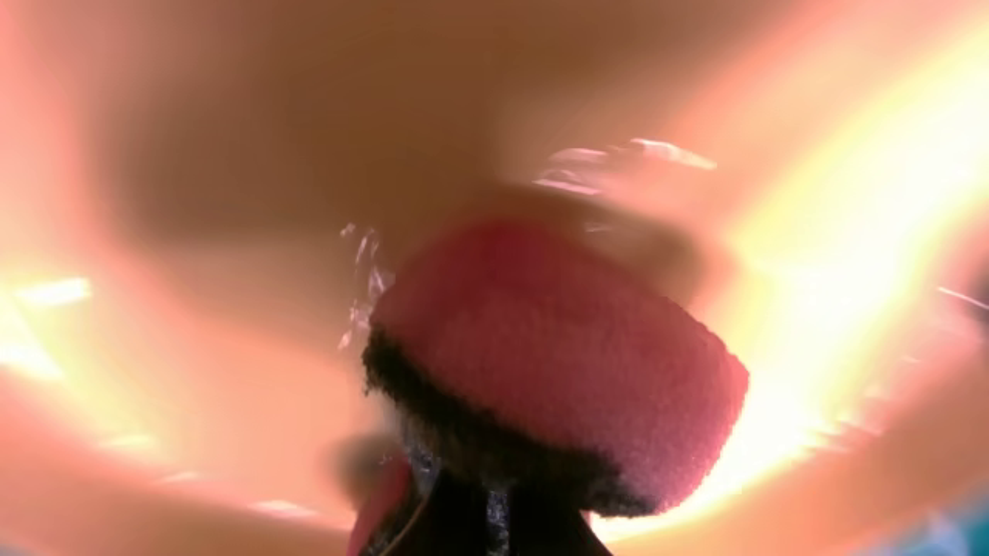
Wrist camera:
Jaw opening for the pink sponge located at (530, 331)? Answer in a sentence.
The breadth of the pink sponge located at (530, 331) is about 29 mm.
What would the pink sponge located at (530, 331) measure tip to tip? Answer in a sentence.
End to end, the pink sponge located at (530, 331) spans about 56 mm.
